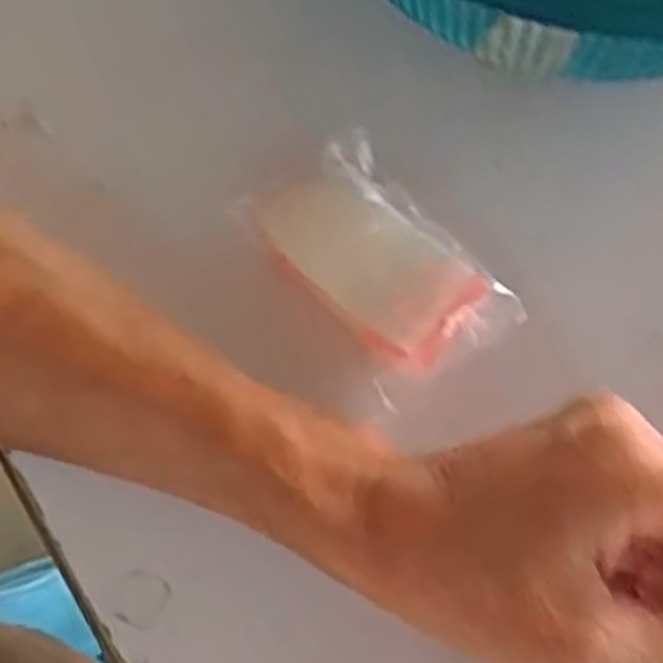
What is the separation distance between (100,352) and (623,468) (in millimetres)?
159

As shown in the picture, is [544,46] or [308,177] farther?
[308,177]

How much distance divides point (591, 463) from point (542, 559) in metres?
0.03

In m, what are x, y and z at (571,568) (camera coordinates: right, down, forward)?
(0.067, 0.066, 0.248)

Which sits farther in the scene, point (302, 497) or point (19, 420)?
point (19, 420)

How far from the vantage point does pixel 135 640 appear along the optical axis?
1.035ft

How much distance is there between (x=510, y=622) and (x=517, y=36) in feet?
0.65

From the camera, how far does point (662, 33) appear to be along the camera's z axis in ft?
0.88

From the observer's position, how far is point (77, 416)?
0.29 metres

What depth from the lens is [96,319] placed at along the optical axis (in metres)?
0.29

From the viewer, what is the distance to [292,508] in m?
0.27

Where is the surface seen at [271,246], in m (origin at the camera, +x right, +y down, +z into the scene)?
(-0.023, -0.032, 0.349)

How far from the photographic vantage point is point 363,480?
27.2 centimetres

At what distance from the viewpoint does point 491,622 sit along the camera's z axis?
0.815ft

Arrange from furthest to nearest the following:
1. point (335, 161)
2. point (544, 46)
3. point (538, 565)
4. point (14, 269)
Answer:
point (335, 161), point (544, 46), point (14, 269), point (538, 565)

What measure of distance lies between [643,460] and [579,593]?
1.62 inches

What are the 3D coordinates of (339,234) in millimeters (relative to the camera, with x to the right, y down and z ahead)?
(3, -37, 346)

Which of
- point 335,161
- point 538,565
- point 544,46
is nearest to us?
point 538,565

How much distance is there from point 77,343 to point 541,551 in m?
0.15

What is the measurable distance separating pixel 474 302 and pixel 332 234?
6.2cm

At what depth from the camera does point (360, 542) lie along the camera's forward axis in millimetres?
263

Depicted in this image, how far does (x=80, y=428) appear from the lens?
0.962 ft
